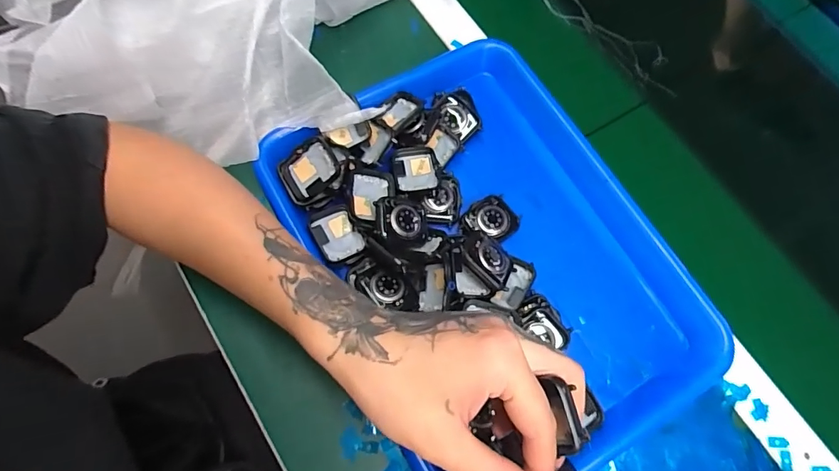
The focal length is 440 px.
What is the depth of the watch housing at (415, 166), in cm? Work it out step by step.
Edge pixels: (392, 169), (438, 169)
Physical span ≈ 3.8 cm
Span in the image = 438 − 392 = 46 px
Distance = focal length × physical span / span in the image = 440 × 3.8 / 46 = 36.3 cm
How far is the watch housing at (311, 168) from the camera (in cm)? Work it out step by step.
Edge pixels: (288, 194), (342, 164)
Physical span ≈ 4.8 cm
Span in the image = √((342 − 288)² + (194 − 164)²) = 62 px
Distance = focal length × physical span / span in the image = 440 × 4.8 / 62 = 34.1 cm
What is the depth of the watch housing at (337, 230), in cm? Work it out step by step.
Edge pixels: (322, 210), (350, 258)
Physical span ≈ 4.3 cm
Span in the image = √((350 − 322)² + (258 − 210)²) = 56 px
Distance = focal length × physical span / span in the image = 440 × 4.3 / 56 = 33.8 cm
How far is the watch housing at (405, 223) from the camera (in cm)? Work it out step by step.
Edge pixels: (401, 197), (401, 250)
Physical span ≈ 4.0 cm
Span in the image = 250 − 197 = 53 px
Distance = focal length × physical span / span in the image = 440 × 4.0 / 53 = 33.2 cm
